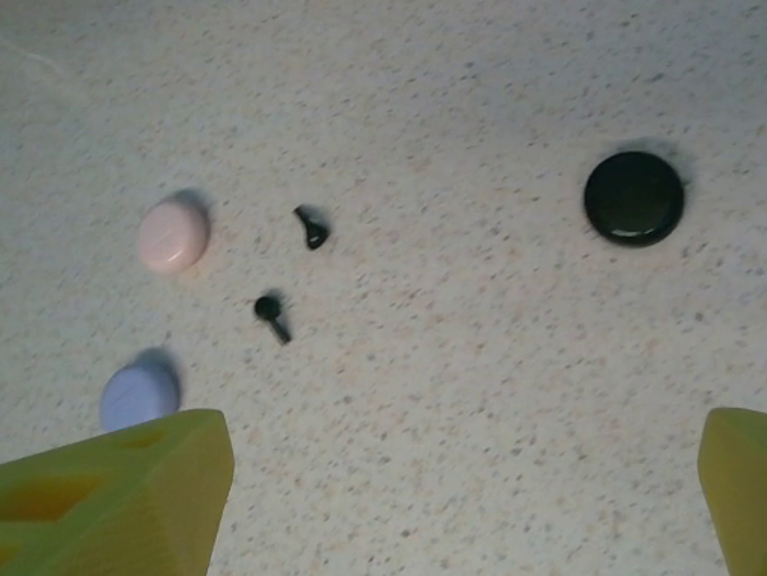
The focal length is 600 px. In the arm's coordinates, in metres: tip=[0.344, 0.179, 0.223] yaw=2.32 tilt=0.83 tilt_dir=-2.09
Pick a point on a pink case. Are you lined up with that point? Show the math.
Pink case: at (173, 232)
Where the gripper would land, going straight down: (601, 421)
Gap right in the picture ≈ -0.253 m
Gap up in the picture ≈ 0.115 m
Picture right, in the arm's axes = (cos(yaw), sin(yaw)) = (cos(2.32), sin(2.32)) = (-0.681, 0.732)
Picture up, in the arm's axes = (-sin(yaw), cos(yaw)) = (-0.732, -0.681)
Move = gap right × picture right + gap up × picture up = -0.253 × (-0.681, 0.732) + 0.115 × (-0.732, -0.681) = (0.088, -0.264) m
New position = tip + move = (0.344, 0.179) + (0.088, -0.264) = (0.432, -0.085) m
Length of the move = √(0.088² + (-0.264)²) = 0.278 m
Lined up (within 0.02 m)? 0.278 ≥ 0.02, so no
